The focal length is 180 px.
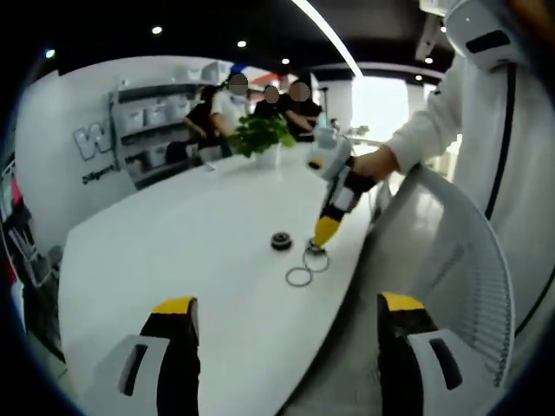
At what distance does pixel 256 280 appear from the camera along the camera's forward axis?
0.294 meters

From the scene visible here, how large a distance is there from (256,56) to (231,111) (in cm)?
286.1

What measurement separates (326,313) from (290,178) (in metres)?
0.645

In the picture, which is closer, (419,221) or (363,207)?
(419,221)

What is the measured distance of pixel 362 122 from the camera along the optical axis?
4.464m

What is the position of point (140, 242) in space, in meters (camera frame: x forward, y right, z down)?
(0.398, -0.404, 0.084)

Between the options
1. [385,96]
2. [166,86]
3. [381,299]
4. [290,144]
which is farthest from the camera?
[385,96]

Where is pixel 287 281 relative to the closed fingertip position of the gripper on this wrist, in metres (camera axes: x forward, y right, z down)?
(0.173, 0.003, 0.055)

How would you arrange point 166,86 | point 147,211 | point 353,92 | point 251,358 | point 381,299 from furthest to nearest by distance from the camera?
point 353,92
point 166,86
point 147,211
point 251,358
point 381,299

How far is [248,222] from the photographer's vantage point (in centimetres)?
47.3

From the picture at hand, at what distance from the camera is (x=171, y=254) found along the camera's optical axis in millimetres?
357

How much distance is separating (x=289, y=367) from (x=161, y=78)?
265.2cm

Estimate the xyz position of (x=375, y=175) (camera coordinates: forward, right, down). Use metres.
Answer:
(0.299, 0.167, -0.067)

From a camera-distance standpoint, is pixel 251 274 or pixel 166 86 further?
pixel 166 86

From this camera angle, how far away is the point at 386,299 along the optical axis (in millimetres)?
89

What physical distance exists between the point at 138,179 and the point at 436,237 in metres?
2.470

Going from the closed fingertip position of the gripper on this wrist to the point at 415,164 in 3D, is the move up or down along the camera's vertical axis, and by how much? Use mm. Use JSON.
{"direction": "up", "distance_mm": 158}

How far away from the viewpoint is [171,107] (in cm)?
167.7

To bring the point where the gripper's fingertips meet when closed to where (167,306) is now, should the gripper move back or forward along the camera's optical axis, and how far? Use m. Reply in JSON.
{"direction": "back", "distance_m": 0.033}

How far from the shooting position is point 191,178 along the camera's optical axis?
963 millimetres

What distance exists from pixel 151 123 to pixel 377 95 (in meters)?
5.333

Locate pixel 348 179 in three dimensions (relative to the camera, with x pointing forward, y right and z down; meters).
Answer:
(0.270, 0.100, -0.051)

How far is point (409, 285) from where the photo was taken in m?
0.182

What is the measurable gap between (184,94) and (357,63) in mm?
4098

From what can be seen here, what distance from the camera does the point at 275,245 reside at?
1.177 ft

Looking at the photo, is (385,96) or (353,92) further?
(353,92)

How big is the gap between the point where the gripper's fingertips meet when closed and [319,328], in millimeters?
139
